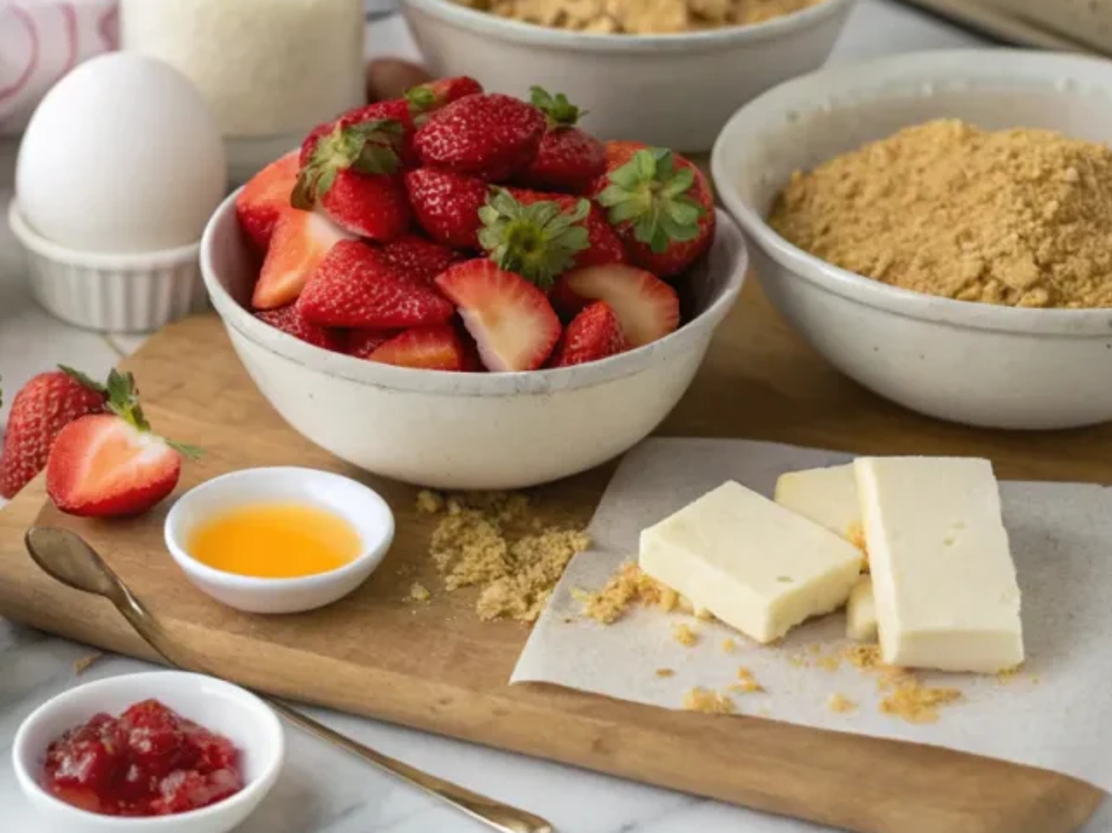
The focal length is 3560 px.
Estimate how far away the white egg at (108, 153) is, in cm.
96.2
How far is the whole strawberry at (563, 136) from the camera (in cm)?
89.4
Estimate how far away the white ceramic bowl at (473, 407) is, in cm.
85.8
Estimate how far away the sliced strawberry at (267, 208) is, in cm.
90.0
